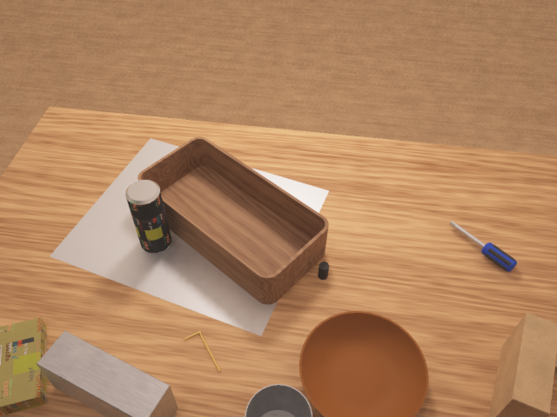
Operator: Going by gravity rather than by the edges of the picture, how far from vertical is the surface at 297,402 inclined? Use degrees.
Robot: 6
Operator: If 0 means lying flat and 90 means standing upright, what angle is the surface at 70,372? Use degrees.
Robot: 0
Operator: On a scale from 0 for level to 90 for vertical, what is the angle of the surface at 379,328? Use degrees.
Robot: 47
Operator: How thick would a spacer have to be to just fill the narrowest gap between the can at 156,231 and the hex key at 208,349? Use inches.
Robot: 7
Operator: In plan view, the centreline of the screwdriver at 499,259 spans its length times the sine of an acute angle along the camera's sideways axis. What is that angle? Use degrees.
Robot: 42
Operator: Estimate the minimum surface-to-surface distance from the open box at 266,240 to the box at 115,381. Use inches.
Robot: 8
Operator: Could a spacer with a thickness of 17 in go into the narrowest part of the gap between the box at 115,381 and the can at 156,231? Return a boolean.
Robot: false
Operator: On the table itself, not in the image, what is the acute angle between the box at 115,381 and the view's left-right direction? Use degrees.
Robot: 26
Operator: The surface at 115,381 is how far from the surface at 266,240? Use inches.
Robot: 14
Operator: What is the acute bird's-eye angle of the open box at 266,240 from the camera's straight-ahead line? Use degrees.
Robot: 49
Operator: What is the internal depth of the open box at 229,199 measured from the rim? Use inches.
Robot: 3
